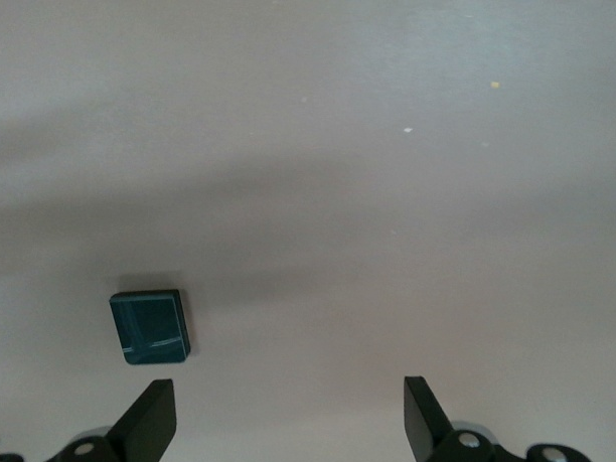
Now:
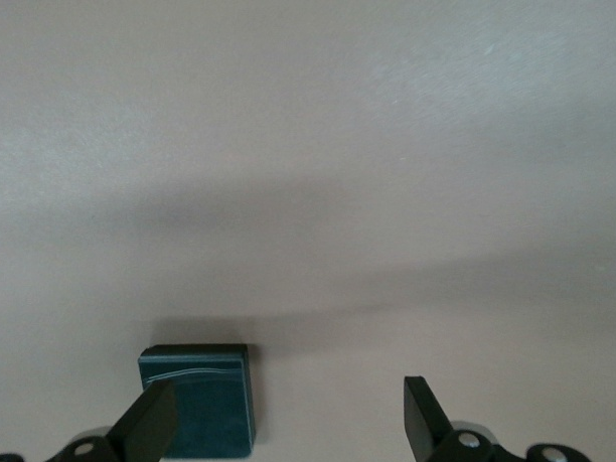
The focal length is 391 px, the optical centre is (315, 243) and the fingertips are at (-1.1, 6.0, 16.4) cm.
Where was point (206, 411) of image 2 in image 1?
[153, 332]
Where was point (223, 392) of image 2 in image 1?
[165, 319]
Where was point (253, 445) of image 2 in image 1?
[187, 355]
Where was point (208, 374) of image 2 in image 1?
[154, 308]
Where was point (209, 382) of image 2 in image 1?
[155, 313]
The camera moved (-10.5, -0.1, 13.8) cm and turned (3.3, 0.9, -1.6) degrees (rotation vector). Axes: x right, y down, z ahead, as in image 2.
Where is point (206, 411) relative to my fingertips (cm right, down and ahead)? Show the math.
Match in image 1: (153, 332)
Lens distortion: small
Corrected for the turn = (153, 332) rotated by (-3.3, -0.9, 1.6) degrees = (141, 352)
Disparity in x = 141 - 206 = -65 px
Pixels from centre = 141 - 315 = -174 px
Depth = (focal length * move right - pixels from centre * move ahead) / disparity = (391 * (-10.5) - (-174) * 13.8) / (-65) = (-4105.5 - (-2401.2)) / (-65) = -1704.3 / (-65) = 26.2 cm
Right of the camera = (x - centre x) * depth / focal length = (206 - 315) * 26.2 / 391 = -7.3 cm
Down from the camera = (y - centre y) * depth / focal length = (411 - 243) * 26.2 / 391 = 11.3 cm
From the fingertips = (right, down, depth) - fingertips = (-7.3, 11.3, 26.2) - (-1.1, 6.0, 16.4) = (-6.2, 5.3, 9.8) cm
If I closed now, would that point be between the fingertips? no
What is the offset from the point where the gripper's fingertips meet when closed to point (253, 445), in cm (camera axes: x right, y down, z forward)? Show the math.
Match in image 1: (187, 355)
Lens distortion: small
Corrected for the turn = (187, 355) rotated by (-3.3, -0.9, 1.6) degrees = (174, 377)
Disparity in x = 174 - 253 = -79 px
Pixels from centre = 174 - 315 = -141 px
Depth = (focal length * move right - pixels from centre * move ahead) / disparity = (391 * (-10.5) - (-141) * 13.8) / (-79) = (-4105.5 - (-1945.8)) / (-79) = -2159.7 / (-79) = 27.3 cm
Right of the camera: about -4.4 cm
Down from the camera: about 14.3 cm
From the fingertips = (right, down, depth) - fingertips = (-4.4, 14.3, 27.3) - (-1.1, 6.0, 16.4) = (-3.3, 8.3, 10.9) cm
If I closed now, would that point be between the fingertips? no
